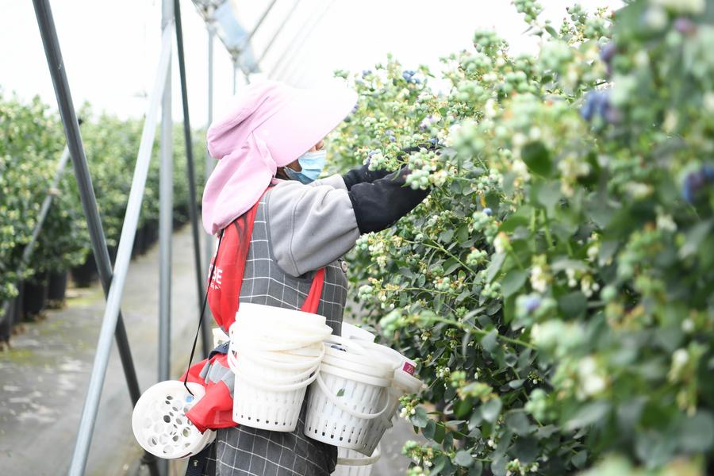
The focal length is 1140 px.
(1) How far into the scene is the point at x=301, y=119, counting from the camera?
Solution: around 2.82 metres
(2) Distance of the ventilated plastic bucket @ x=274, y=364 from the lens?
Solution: around 2.53 metres
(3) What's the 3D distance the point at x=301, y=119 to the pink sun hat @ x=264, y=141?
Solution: around 0.11 metres
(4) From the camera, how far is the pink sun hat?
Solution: around 2.80 metres
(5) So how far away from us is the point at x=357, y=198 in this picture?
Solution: around 2.62 metres
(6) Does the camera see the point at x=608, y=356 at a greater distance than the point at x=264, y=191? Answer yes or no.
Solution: no
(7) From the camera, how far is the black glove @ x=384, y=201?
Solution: around 2.59 metres
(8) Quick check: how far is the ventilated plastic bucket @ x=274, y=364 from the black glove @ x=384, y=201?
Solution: around 0.45 metres
